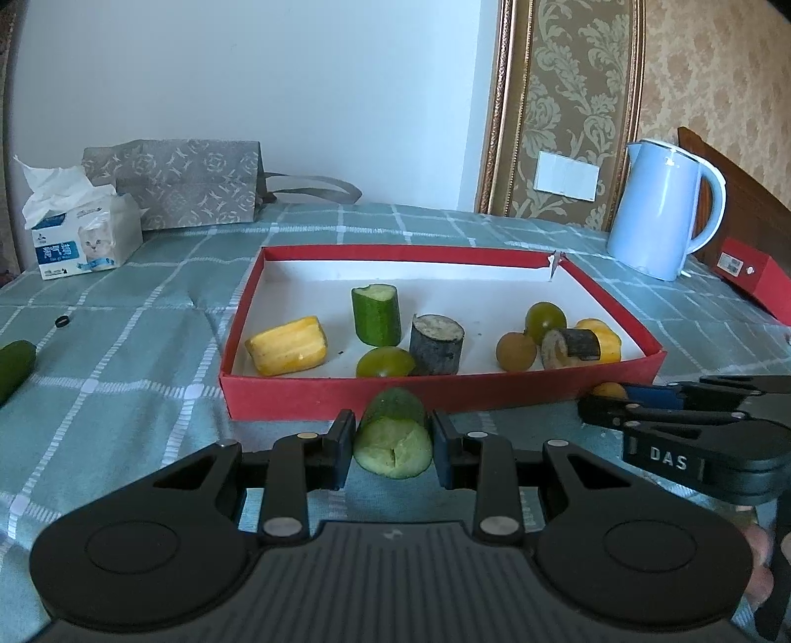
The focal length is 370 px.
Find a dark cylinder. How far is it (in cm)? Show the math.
Position in the image: (436, 343)
Edges: (410, 343), (461, 348)
Span in the image = sqrt((461 - 410)**2 + (348 - 343)**2) = 51 px
Physical span ~ 3.2 cm
Depth = focal length * physical span / span in the image = 370 * 3.2 / 51 = 23.2 cm
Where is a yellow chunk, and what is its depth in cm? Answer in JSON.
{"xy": [286, 344], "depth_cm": 22.0}
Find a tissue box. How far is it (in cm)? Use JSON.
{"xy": [82, 237], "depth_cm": 30.2}
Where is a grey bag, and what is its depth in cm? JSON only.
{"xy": [193, 182], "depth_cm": 43.3}
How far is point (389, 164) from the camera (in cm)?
74.7
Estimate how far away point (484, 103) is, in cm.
63.8
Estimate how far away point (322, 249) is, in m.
0.34
